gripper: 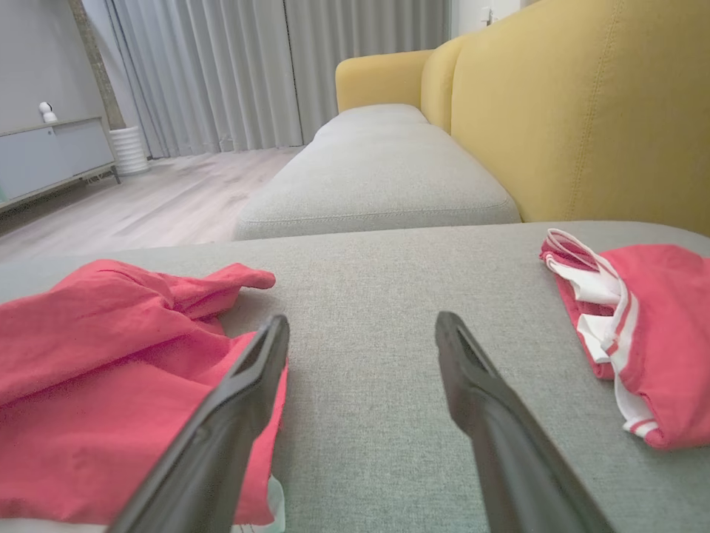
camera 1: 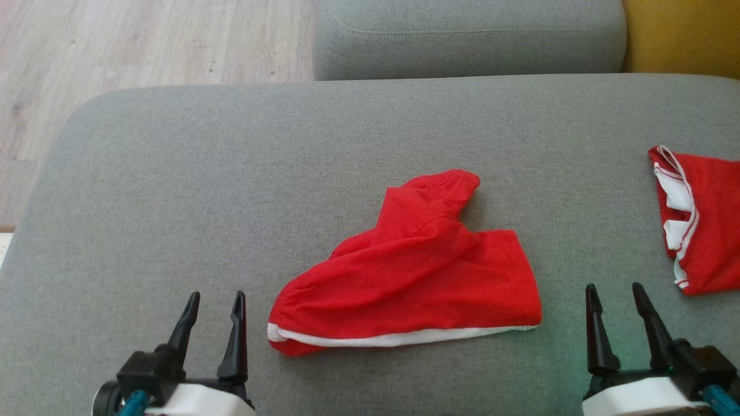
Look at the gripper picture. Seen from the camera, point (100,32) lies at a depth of 3.14m.
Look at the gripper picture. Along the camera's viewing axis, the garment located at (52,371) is 0.18m out.
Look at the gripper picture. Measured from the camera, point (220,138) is 3.83m away.
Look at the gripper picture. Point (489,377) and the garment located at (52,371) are 0.22m apart.
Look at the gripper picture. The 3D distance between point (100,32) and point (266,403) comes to 4.23m.
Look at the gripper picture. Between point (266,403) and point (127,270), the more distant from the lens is point (127,270).
